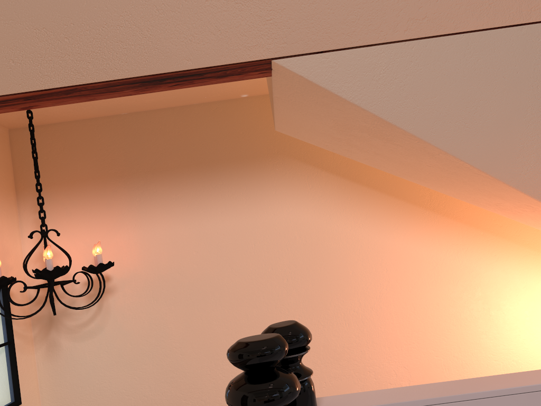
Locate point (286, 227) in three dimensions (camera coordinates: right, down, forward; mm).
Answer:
(87, 33, 2617)

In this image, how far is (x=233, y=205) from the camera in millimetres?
2635

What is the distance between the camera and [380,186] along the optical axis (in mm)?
2622

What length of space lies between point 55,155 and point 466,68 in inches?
87.9

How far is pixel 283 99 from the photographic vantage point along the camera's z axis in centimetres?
163

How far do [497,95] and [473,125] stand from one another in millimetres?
106

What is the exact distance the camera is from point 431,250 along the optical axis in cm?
259

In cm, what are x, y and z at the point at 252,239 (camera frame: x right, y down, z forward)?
(-10, 10, 262)

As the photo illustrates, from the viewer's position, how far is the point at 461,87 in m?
1.40

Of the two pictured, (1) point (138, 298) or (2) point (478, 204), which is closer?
(2) point (478, 204)

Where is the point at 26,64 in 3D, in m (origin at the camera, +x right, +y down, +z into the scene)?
(-0.65, -0.42, 1.25)

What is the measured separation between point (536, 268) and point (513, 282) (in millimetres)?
147

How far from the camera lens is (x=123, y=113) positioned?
8.86 feet

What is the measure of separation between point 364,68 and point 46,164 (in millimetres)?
2049

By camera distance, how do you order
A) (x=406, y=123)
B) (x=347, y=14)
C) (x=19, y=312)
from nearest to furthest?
(x=347, y=14) < (x=406, y=123) < (x=19, y=312)

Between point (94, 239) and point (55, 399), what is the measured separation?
0.91 m

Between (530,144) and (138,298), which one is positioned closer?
(530,144)

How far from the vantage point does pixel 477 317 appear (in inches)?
101

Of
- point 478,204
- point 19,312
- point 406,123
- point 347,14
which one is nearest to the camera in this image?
point 347,14

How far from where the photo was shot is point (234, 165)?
8.70 ft

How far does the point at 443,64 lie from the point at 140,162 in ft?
5.93

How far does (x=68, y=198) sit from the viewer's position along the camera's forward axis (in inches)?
105

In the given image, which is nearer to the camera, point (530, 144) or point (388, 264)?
point (530, 144)
